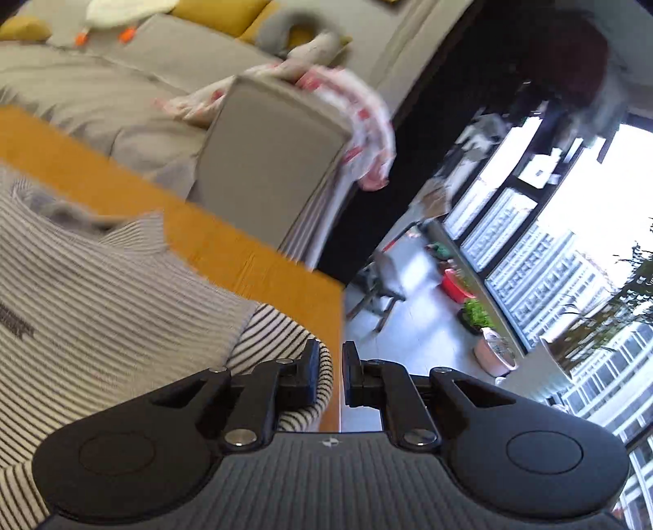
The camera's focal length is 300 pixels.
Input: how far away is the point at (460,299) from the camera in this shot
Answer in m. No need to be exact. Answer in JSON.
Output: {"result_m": 2.23}
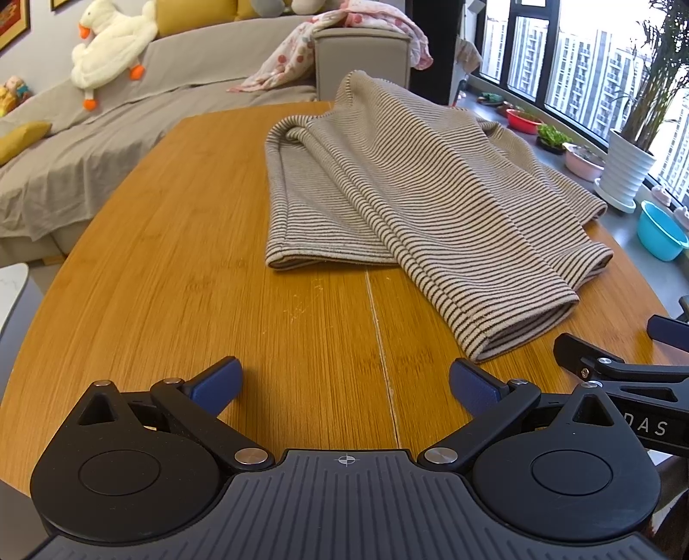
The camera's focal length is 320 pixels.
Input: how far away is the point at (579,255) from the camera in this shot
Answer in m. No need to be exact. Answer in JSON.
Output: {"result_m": 0.19}
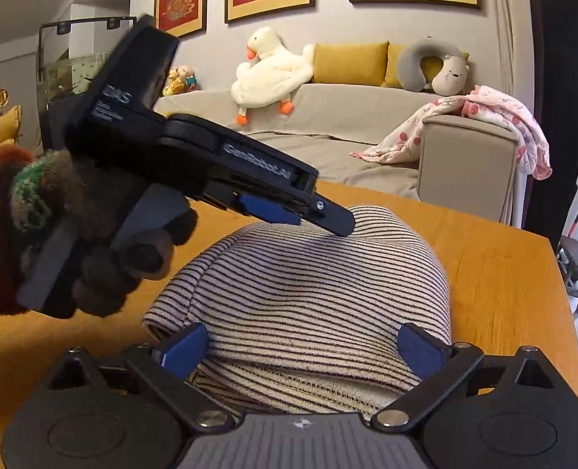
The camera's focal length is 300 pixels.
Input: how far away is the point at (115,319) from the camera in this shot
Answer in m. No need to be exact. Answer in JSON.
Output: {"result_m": 0.23}
